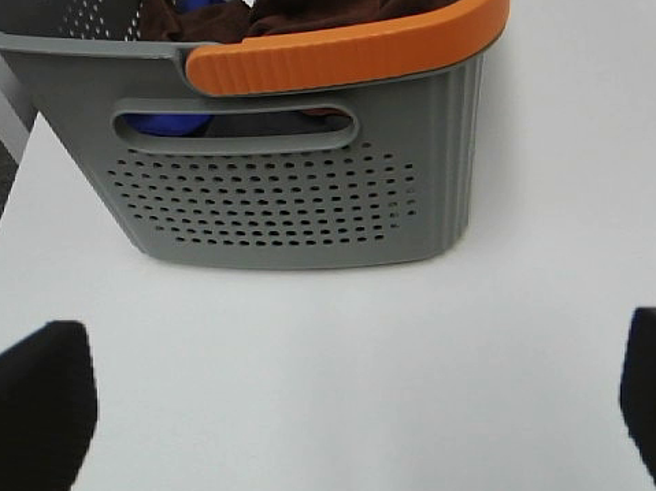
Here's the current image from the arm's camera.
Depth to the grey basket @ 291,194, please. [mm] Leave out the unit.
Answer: 368
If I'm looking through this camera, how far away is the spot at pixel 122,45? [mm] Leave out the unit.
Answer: 291
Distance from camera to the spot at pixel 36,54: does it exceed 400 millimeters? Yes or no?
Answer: no
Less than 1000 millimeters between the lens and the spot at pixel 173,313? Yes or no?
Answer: yes
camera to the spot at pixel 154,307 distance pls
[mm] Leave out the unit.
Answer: 441
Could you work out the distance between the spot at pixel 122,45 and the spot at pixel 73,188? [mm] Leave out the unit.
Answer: 249
